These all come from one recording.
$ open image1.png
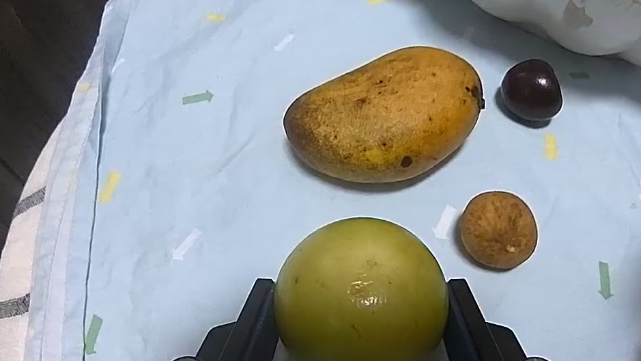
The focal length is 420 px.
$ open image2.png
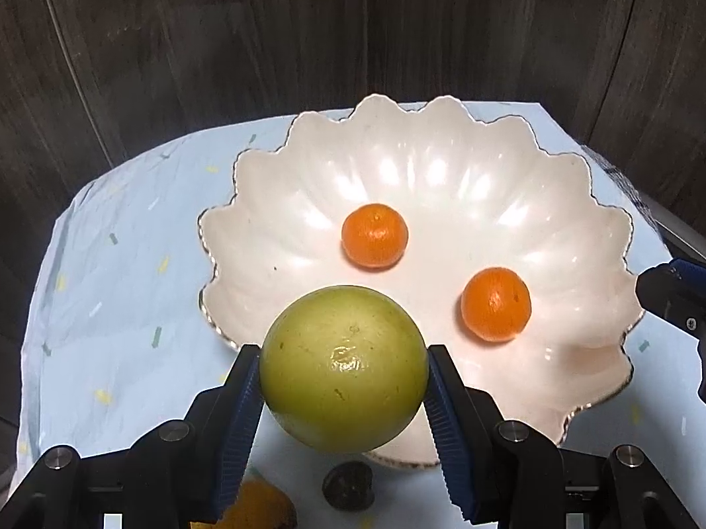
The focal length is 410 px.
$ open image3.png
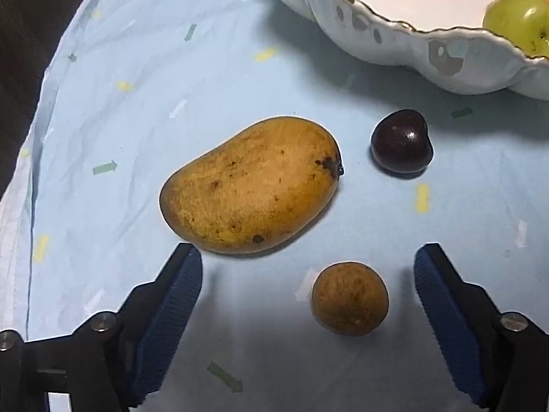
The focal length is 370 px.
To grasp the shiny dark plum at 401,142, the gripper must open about 1.1 inches.
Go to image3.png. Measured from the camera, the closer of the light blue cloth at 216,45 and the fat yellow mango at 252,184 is the fat yellow mango.
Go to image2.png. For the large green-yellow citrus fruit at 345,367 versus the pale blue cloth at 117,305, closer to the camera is the large green-yellow citrus fruit.
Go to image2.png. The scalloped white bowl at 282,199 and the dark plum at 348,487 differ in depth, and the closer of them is the dark plum.
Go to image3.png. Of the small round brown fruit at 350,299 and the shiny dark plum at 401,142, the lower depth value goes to the small round brown fruit.
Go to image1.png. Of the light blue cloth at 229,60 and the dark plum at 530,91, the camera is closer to the dark plum.
